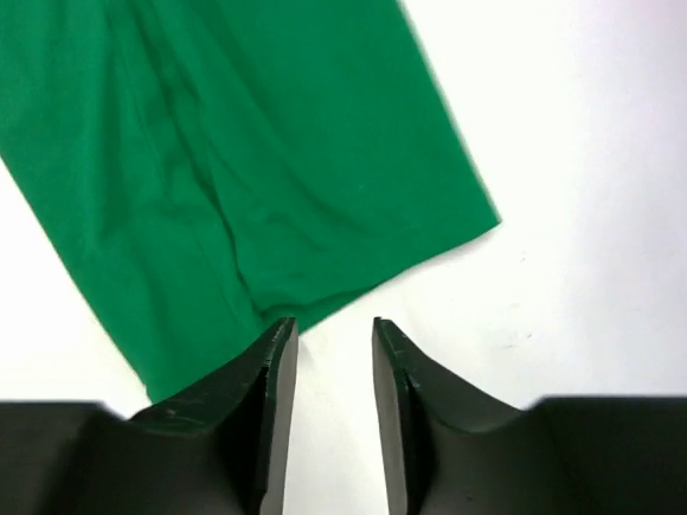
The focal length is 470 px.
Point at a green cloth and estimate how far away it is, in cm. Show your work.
Position in the image: (232, 153)
Edges: (30, 204), (405, 22)
Size in pixels = sqrt((405 - 30)^2 + (204 - 22)^2) = 417 px
Physical size ≈ 20.7 cm
Depth = focal length * physical size / size in pixels = 470 * 20.7 / 417 = 23.3 cm
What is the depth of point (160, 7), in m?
0.22
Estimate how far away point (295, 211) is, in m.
0.25
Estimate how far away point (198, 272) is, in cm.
24.4
